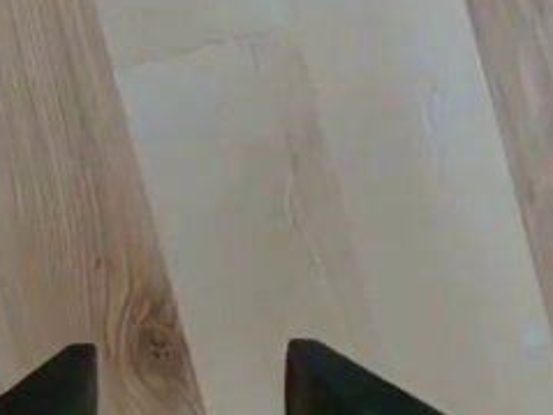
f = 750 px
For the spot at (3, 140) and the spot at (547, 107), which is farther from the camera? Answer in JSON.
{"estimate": "spot at (547, 107)"}
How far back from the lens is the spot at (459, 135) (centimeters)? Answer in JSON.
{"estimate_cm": 19}
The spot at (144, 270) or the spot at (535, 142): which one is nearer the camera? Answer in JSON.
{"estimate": "spot at (144, 270)"}
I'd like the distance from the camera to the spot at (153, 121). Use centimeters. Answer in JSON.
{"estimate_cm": 17}
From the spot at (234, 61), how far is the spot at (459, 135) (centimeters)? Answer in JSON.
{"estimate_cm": 6}
